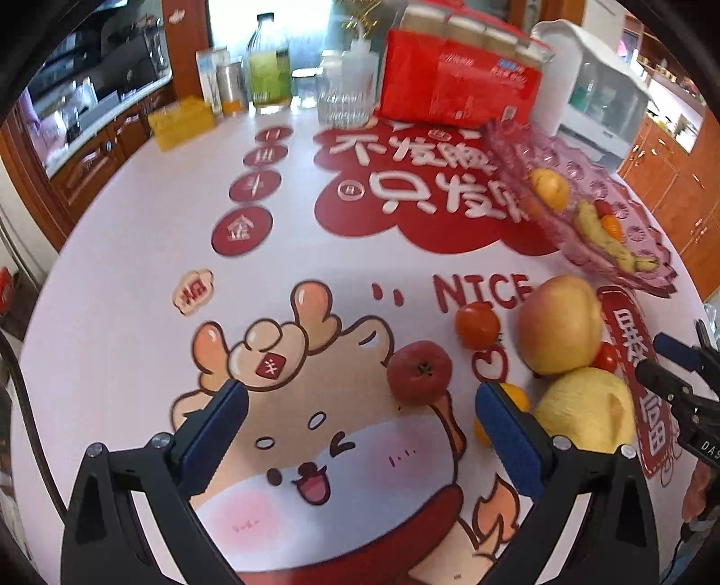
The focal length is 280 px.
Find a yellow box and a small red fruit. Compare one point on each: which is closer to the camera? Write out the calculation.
Yellow box: pixel (186, 119), depth ≈ 30.1 cm
Small red fruit: pixel (418, 372), depth ≈ 13.1 cm
Compare the depths: 13.1 < 30.1
Closer to the camera: small red fruit
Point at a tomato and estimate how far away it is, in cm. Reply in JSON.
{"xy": [476, 319], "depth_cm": 15.4}
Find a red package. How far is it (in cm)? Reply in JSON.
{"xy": [441, 80], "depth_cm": 28.3}
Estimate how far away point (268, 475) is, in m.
0.123
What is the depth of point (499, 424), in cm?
8.6
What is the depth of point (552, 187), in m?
0.206
